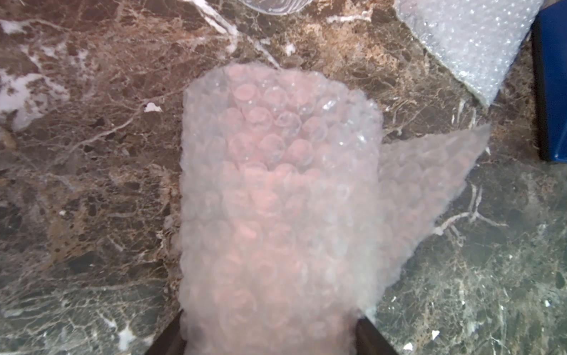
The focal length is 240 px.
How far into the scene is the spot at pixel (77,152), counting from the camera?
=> 0.123 meters.
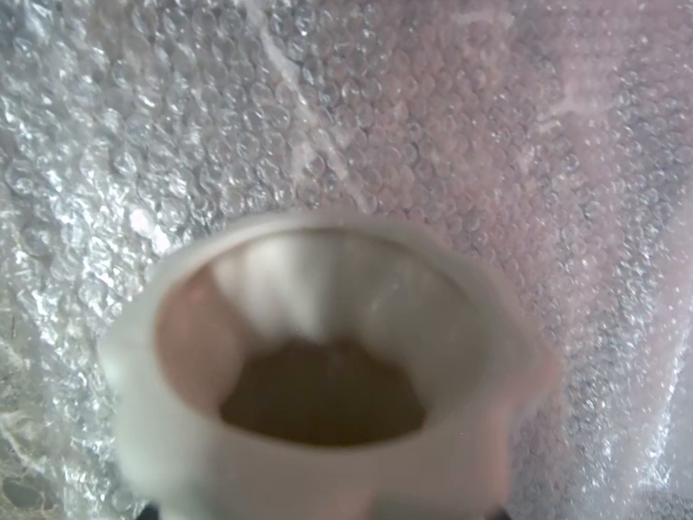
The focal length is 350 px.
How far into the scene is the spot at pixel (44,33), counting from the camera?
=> 0.116 meters.
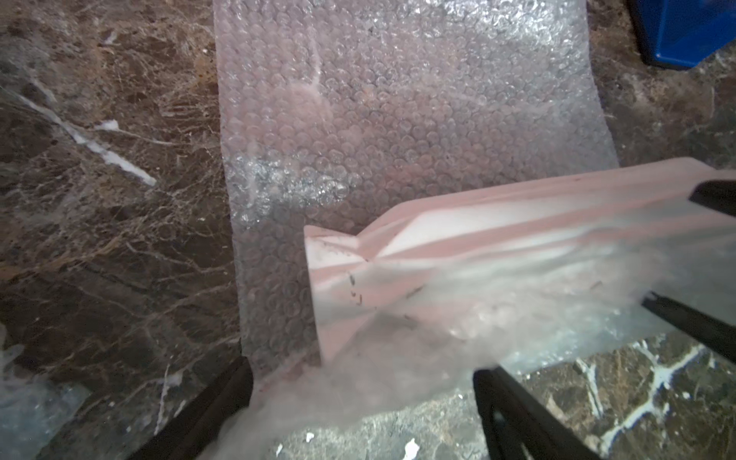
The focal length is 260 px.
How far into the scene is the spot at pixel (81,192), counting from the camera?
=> 0.142 meters.
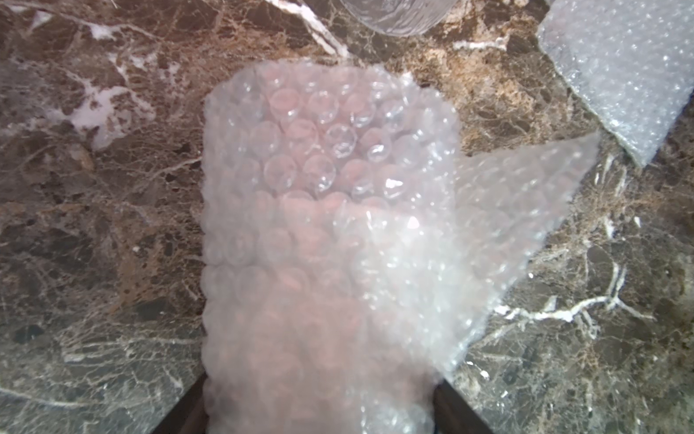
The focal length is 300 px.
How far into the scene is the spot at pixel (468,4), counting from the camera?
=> 0.198 meters.
